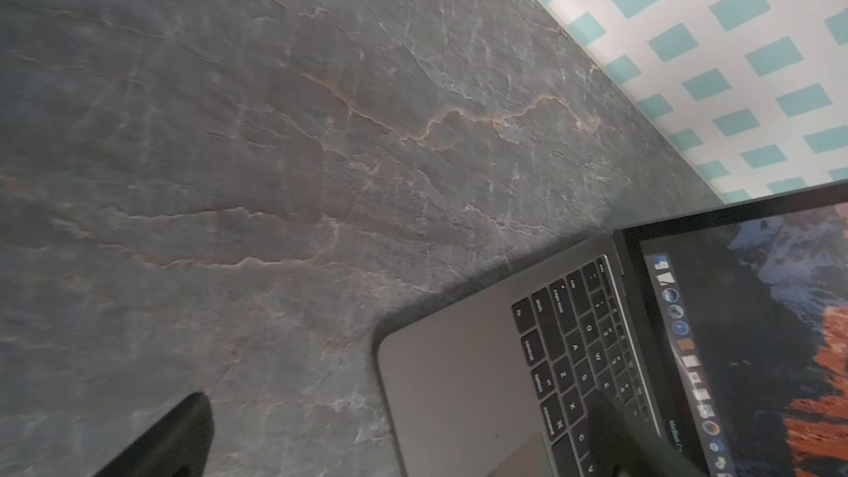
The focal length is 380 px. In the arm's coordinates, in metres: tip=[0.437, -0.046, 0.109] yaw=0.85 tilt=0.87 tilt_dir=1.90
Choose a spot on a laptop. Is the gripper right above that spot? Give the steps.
Laptop: at (746, 319)
Going straight down, the gripper lands at: (291, 366)
Offset right in the picture ≈ 0.281 m
Offset up in the picture ≈ 0.017 m
Picture right, in the arm's axes = (cos(yaw), sin(yaw)) = (cos(0.85), sin(0.85)) = (0.660, 0.751)
Picture up, in the arm's axes = (-sin(yaw), cos(yaw)) = (-0.751, 0.660)
Move = offset right × picture right + offset up × picture up = 0.281 × (0.660, 0.751) + 0.017 × (-0.751, 0.660) = (0.173, 0.222) m
Goal = tip + move = (0.437, -0.046) + (0.173, 0.222) = (0.610, 0.176) m
Length of the move = √(0.173² + 0.222²) = 0.281 m
Lined up (within 0.02 m)? 0.281 ≥ 0.02, so no
